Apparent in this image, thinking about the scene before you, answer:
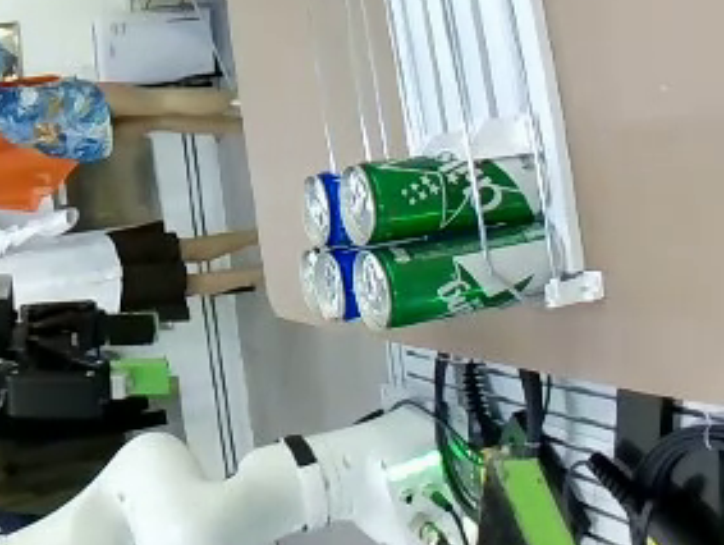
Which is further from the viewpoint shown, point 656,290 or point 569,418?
point 569,418

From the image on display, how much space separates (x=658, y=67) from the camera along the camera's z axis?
1.663ft

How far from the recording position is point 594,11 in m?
0.55

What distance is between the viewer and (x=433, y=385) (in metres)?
1.14

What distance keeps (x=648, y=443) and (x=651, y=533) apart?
82mm

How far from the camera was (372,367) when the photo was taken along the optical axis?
333.4 cm

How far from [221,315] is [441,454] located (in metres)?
3.71

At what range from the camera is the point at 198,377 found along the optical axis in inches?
184.60

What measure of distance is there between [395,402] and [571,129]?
0.72m

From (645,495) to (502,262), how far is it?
29.4 centimetres

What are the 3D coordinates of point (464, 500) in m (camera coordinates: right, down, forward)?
(0.122, 0.266, 1.060)

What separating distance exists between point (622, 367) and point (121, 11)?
4.37m

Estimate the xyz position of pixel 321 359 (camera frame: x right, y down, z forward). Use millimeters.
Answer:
(-163, 357, 3787)

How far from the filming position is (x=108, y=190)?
180.26 inches

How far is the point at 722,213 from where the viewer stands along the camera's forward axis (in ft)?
1.58

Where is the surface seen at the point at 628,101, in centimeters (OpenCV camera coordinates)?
(16.2, -10.0, 53.8)

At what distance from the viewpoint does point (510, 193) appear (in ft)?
2.01

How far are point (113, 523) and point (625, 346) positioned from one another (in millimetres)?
653

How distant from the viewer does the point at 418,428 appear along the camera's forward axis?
1.14 m
